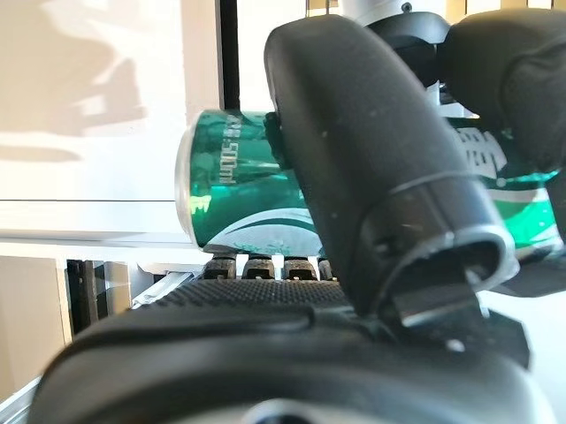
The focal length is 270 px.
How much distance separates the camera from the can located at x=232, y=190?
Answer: 4.0 inches
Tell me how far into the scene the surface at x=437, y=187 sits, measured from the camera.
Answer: 2.0 inches
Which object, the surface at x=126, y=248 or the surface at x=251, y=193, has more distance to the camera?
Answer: the surface at x=126, y=248
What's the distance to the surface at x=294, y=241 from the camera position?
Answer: 4.2 inches
